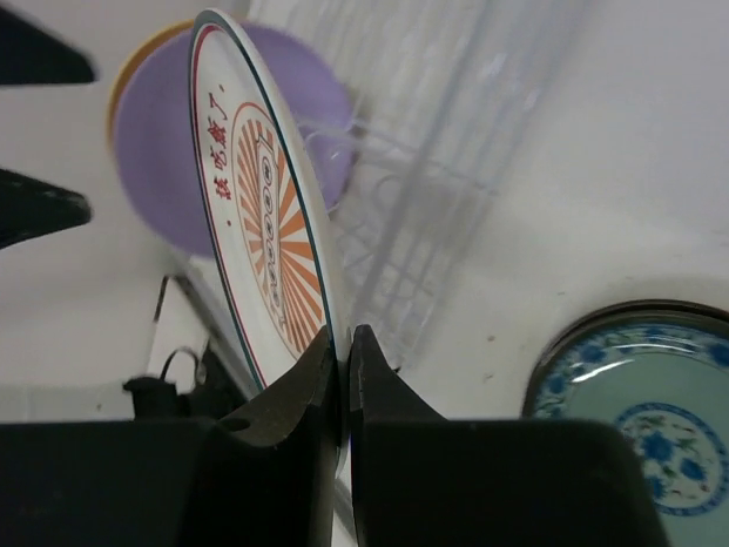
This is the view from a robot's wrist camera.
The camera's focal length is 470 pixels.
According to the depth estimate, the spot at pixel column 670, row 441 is 0.230 m from the camera.
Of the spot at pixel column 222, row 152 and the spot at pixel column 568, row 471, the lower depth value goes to the spot at pixel column 568, row 471.
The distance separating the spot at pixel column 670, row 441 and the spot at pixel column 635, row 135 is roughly 0.167 m.
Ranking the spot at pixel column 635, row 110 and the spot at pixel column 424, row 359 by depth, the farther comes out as the spot at pixel column 424, row 359.
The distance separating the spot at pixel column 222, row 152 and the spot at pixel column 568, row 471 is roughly 0.218 m.
